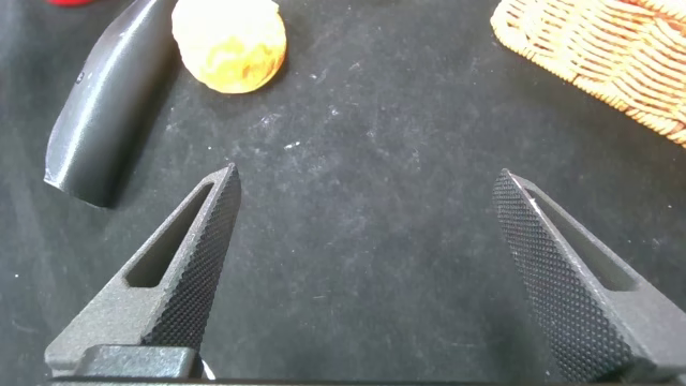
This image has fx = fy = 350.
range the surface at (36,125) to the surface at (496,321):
393 mm
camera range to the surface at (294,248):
211 mm
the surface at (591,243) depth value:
87 mm
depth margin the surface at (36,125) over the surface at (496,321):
133 mm
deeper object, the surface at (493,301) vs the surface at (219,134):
the surface at (219,134)
